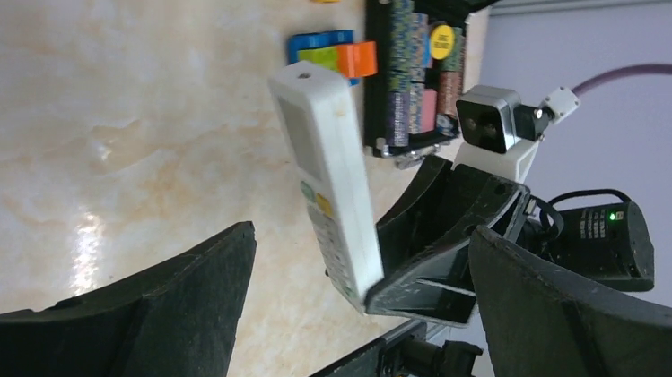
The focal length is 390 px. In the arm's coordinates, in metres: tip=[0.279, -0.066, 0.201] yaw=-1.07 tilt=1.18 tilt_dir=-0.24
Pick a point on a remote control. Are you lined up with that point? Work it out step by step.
Remote control: pixel (310, 89)
Spot straight below the gripper: (111, 196)
Error right in the picture ≈ -0.009 m (measured parallel to the ground, though from here the point appears right of the landing spot)
Error up in the picture ≈ 0.054 m
Picture right, in the arm's axes = (cos(yaw), sin(yaw)) = (cos(-1.07), sin(-1.07)) = (0.480, -0.877)
Picture up, in the arm's axes = (-sin(yaw), cos(yaw)) = (0.877, 0.480)
Move = error right × picture right + error up × picture up = -0.009 × (0.480, -0.877) + 0.054 × (0.877, 0.480) = (0.043, 0.034) m
New position = tip + move = (0.279, -0.066) + (0.043, 0.034) = (0.322, -0.032) m
Length of the move = √(0.043² + 0.034²) = 0.055 m
Lined up (within 0.02 m)? 0.055 ≥ 0.02, so no
